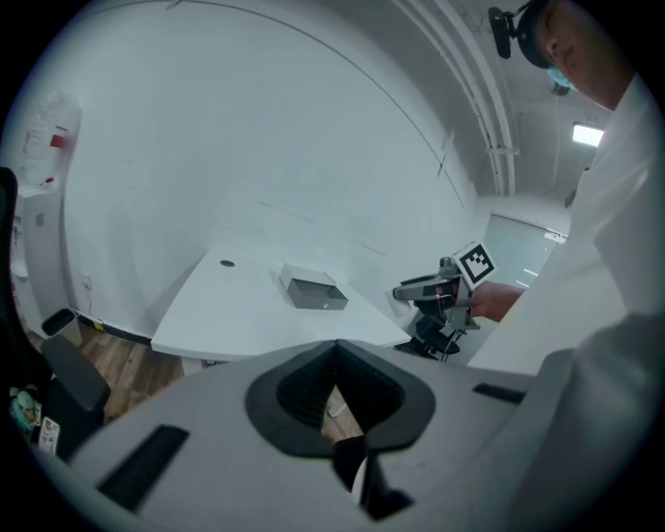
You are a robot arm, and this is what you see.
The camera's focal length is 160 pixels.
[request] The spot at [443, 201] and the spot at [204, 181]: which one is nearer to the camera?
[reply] Closer: the spot at [204, 181]
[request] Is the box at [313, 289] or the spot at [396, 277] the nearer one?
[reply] I'd say the box at [313, 289].
